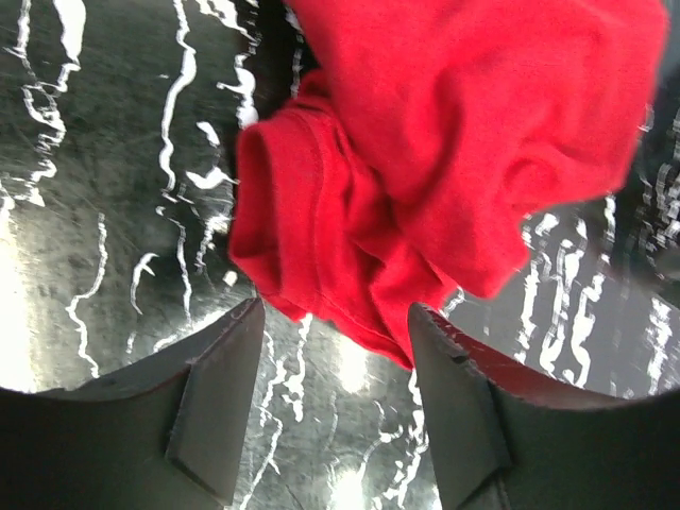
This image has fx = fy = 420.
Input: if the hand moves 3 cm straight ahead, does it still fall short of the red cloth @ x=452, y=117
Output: Yes
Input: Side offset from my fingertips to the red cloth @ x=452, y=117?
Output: Right by 1.7 in
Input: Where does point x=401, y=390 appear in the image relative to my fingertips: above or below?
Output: Below
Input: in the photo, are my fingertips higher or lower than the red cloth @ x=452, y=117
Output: Lower
